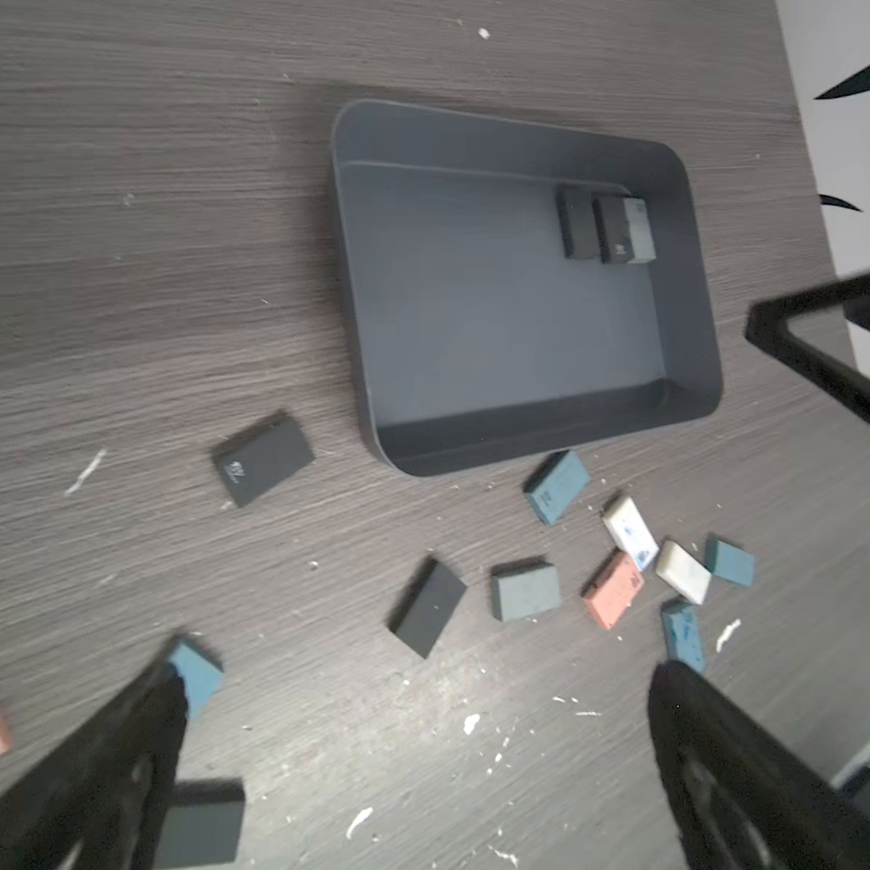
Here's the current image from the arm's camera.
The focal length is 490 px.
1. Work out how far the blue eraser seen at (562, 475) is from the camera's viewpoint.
approximately 32.2 cm
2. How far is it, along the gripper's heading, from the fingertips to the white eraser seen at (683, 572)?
approximately 21.3 cm
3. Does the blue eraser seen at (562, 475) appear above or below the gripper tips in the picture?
above
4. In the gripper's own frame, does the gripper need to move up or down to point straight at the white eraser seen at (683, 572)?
down
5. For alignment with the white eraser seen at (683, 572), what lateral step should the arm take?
20.6 cm right
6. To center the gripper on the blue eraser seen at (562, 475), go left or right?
right
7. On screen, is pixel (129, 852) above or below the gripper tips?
below
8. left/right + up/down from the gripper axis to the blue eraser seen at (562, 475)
10.3 cm right and 8.9 cm down
